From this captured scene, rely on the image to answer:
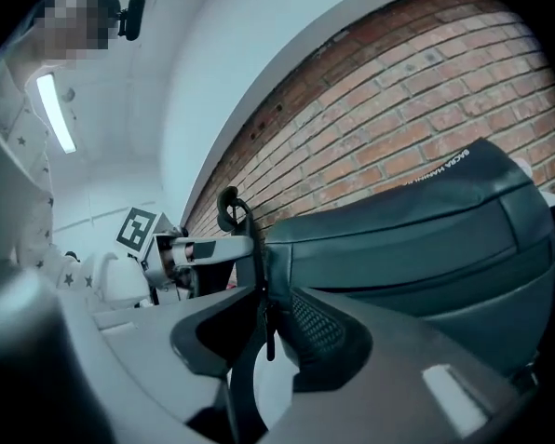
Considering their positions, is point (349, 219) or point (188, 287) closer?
point (349, 219)

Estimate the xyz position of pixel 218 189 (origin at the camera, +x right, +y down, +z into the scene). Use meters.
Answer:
(-0.436, -0.241, 0.973)

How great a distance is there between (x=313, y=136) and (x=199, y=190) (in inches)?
39.34

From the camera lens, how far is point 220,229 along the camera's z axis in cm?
114.1

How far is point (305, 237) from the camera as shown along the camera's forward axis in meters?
0.159

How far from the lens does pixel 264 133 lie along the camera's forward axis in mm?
563

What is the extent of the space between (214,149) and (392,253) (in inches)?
32.16

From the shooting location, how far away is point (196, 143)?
2.430 ft

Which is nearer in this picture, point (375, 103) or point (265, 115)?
point (375, 103)

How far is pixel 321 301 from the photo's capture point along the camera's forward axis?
0.076 metres

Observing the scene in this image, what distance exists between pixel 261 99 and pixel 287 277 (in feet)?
2.097

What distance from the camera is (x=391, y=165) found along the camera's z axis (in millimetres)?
312

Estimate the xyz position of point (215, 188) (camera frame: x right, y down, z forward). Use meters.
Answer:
(-0.473, -0.256, 1.002)

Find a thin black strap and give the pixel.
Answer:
(250,263)

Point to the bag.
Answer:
[415,245]

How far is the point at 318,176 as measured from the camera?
0.471 meters

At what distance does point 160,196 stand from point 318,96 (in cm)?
271.9

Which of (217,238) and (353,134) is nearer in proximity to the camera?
(217,238)

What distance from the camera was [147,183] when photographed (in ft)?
6.153
